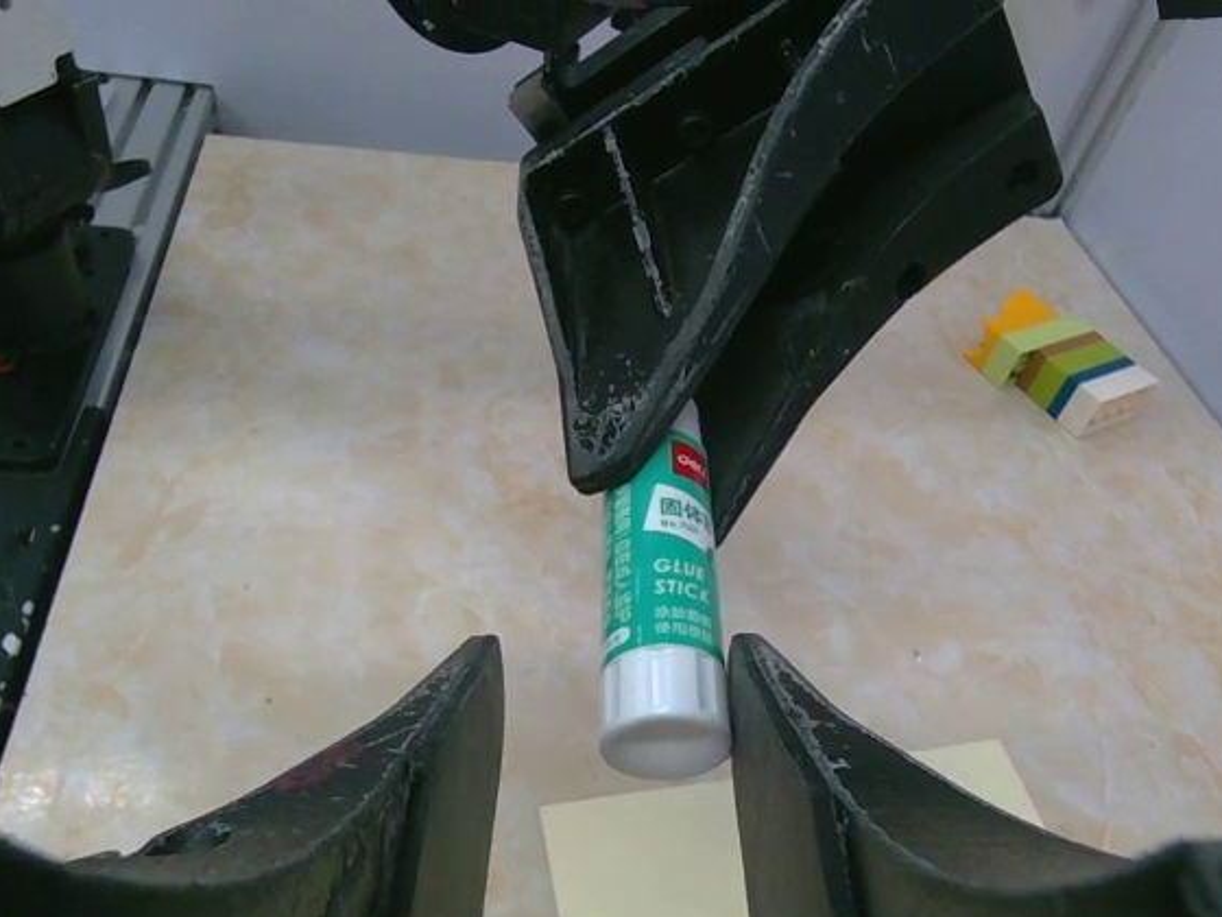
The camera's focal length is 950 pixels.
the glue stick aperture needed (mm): 17
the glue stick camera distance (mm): 137
